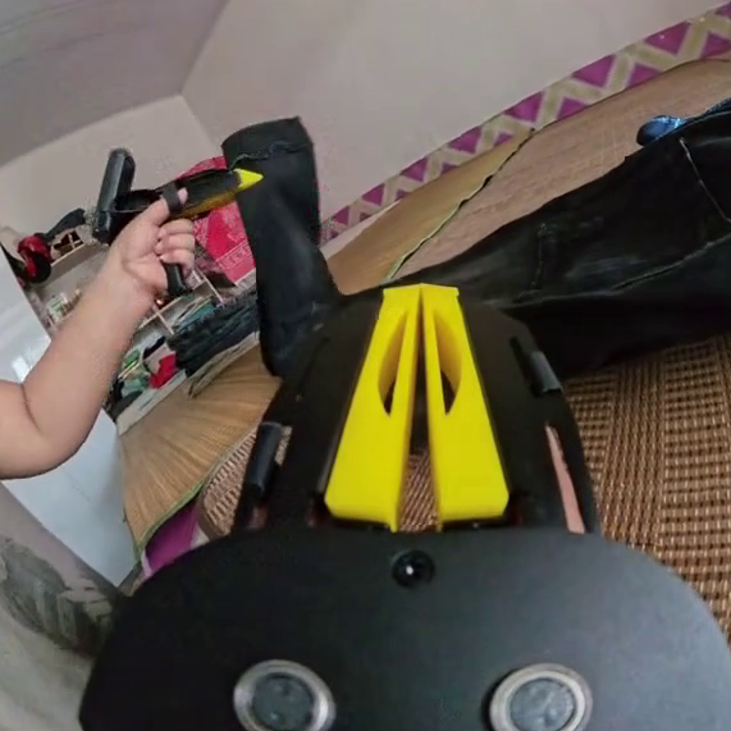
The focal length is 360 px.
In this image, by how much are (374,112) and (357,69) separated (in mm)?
378

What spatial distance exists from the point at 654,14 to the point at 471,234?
2.03m

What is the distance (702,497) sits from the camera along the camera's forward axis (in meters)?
0.15

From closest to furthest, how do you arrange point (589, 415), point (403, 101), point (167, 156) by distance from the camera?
1. point (589, 415)
2. point (403, 101)
3. point (167, 156)

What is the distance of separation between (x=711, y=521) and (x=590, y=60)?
2484mm

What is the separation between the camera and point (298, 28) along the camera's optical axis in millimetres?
2177

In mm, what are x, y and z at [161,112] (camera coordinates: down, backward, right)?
(-2815, -3317, -2586)

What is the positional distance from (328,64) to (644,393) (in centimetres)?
326.0

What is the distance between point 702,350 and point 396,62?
2855 mm

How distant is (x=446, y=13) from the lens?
1.60 meters

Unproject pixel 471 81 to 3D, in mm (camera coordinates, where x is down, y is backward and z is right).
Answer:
(-1895, -1873, 670)

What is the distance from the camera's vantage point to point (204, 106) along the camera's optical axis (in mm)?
3403

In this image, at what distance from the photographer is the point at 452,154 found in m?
2.33

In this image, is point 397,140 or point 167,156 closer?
point 397,140

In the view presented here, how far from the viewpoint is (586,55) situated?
4.403 feet

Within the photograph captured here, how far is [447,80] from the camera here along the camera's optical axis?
6.404 feet

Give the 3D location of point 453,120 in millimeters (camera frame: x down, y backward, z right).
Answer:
(-1734, -2148, 596)

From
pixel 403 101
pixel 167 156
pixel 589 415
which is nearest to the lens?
pixel 589 415

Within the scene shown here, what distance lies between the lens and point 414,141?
8.001 ft

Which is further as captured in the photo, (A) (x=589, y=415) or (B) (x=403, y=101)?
(B) (x=403, y=101)

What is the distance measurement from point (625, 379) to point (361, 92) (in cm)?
303.7

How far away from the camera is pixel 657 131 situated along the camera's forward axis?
392 mm
